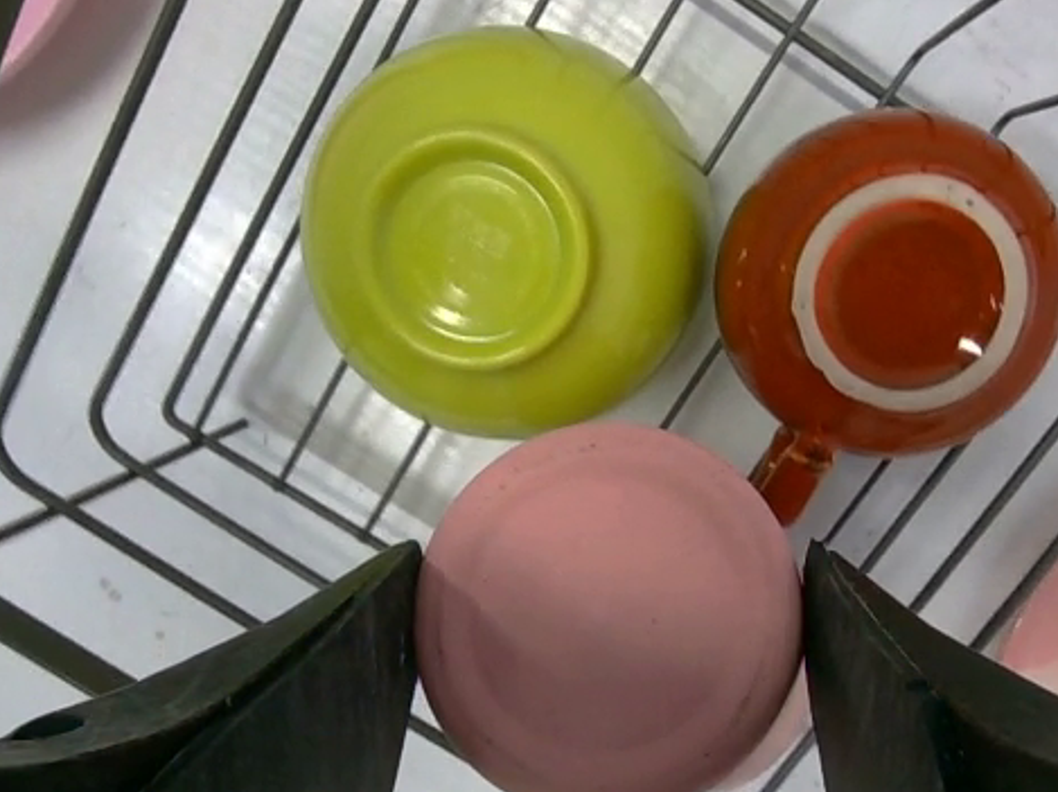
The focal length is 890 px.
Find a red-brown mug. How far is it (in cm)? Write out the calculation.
Location: (892, 274)
Opposite edges: (731, 360), (1053, 208)
Size in pixels = √((1053 − 731)² + (360 − 208)²) = 356 px
Physical size ≈ 7.9 cm
Distance from the camera = focal length × physical size ÷ size in pixels = 890 × 7.9 ÷ 356 = 19.8 cm
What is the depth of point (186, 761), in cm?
7.2
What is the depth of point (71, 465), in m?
0.300
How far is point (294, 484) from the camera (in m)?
0.296
